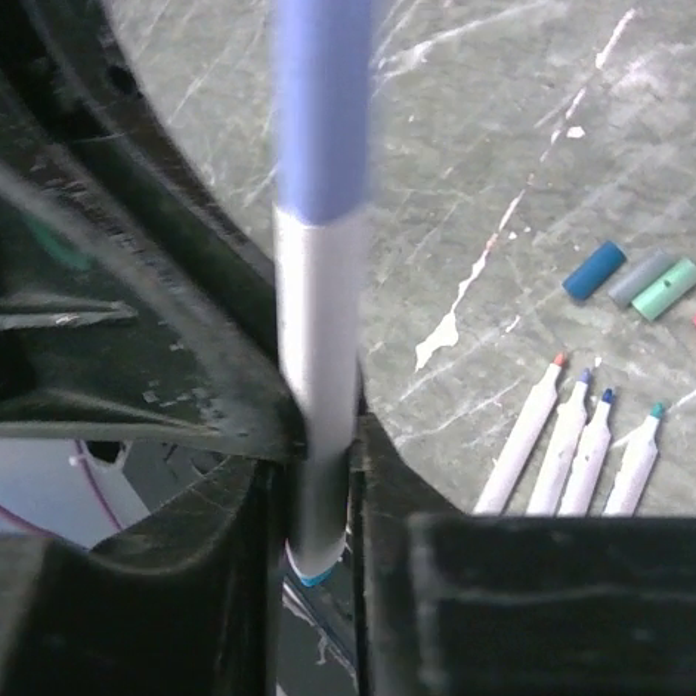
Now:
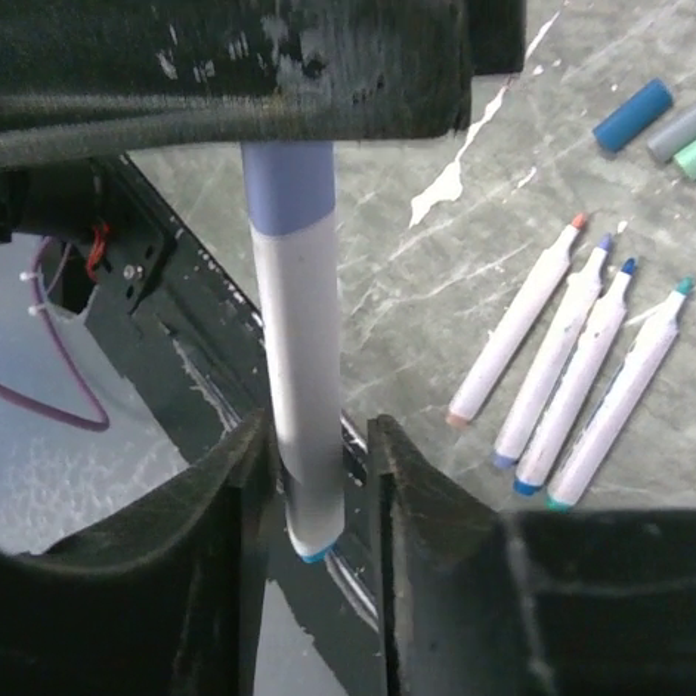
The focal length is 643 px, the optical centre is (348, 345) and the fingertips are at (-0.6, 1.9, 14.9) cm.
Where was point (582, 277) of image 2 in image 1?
[569, 407]
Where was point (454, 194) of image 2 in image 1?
[452, 340]
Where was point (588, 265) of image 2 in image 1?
[573, 396]
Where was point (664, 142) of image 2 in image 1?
[622, 291]
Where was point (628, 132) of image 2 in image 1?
[592, 283]
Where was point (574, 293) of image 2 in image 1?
[563, 421]
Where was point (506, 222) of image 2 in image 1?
[499, 362]
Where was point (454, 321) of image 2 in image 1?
[462, 452]
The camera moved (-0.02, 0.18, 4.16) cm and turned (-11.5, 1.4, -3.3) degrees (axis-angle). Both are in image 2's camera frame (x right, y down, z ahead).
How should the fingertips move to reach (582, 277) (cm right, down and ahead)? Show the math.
Match in image 1: (569, 407)
Lens distortion: small
Corrected for the turn = (569, 407) rotated by (11.5, -1.4, 3.3) degrees = (551, 290)
Disparity in x = 551 − 582 = -31 px
Pixels from centre = 551 − 348 = 203 px
Depth = (focal length × move right − pixels from centre × move ahead) / disparity = (643 × (-0.02) − 203 × 4.16) / (-31) = (-12.86 − 844.48) / (-31) = -857.34 / (-31) = 27.7 cm
Right of the camera = (x − centre x) × depth / focal length = (582 − 348) × 27.7 / 643 = 10.1 cm
Down from the camera = (y − centre y) × depth / focal length = (277 − 345) × 27.7 / 643 = -2.9 cm
Offset = (right, down, depth) − fingertips = (10.1, -2.9, 27.7) − (-0.6, 1.9, 14.9) = (10.7, -4.8, 12.8) cm
Is that point where the fingertips would close? no
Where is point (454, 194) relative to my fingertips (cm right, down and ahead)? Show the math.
Match in image 1: (452, 340)
Lens distortion: small
Corrected for the turn = (452, 340) rotated by (11.5, -1.4, 3.3) degrees = (442, 215)
Disparity in y = 215 − 194 = 21 px
Pixels from centre = 215 − 345 = -130 px
Depth = (focal length × move down − pixels from centre × move ahead) / disparity = (643 × 0.18 − (-130) × 4.16) / 21 = (115.74 − (-540.8)) / 21 = 656.54 / 21 = 31.3 cm
Right of the camera = (x − centre x) × depth / focal length = (454 − 348) × 31.3 / 643 = 5.2 cm
Down from the camera = (y − centre y) × depth / focal length = (194 − 345) × 31.3 / 643 = -7.4 cm
Offset = (right, down, depth) − fingertips = (5.2, -7.4, 31.3) − (-0.6, 1.9, 14.9) = (5.8, -9.3, 16.4) cm
Is that point where the fingertips would close? no
